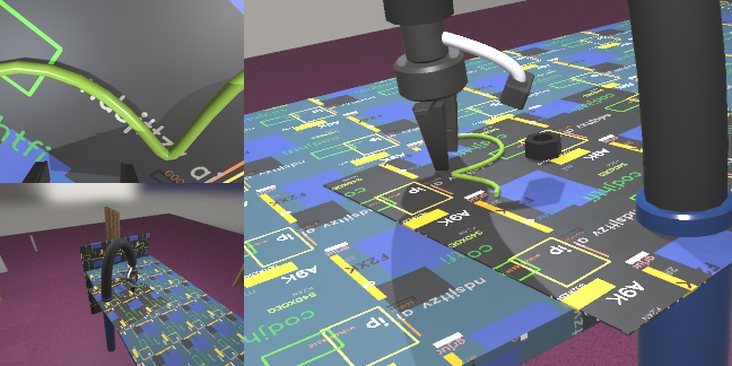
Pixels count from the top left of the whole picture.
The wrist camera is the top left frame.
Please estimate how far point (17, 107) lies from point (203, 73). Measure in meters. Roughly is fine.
0.09m
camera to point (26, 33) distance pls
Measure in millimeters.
78mm
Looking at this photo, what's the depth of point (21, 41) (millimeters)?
80mm
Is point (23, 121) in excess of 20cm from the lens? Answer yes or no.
no
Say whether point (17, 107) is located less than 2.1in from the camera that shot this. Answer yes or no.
no
